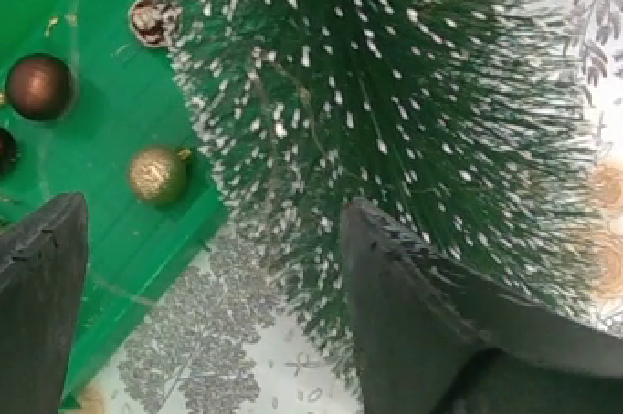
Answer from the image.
1. To look directly at the glittery gold ball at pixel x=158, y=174, should a person facing the camera head-on turn right or left?
Right
2. Suppose the glittery gold ball gets bumped leftward in the photo. Does that move it toward the centre?
No
